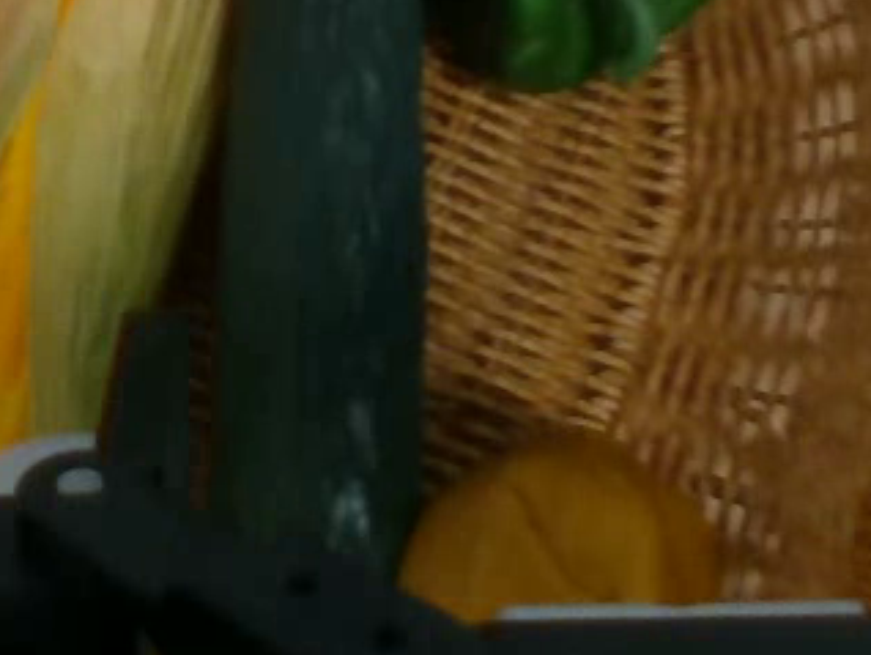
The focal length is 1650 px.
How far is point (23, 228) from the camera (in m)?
0.297
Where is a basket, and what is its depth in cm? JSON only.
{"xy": [688, 261], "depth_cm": 36.0}
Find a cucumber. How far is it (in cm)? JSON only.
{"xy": [316, 459], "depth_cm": 28.8}
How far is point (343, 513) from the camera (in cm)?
28.6
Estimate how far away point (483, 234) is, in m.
0.359
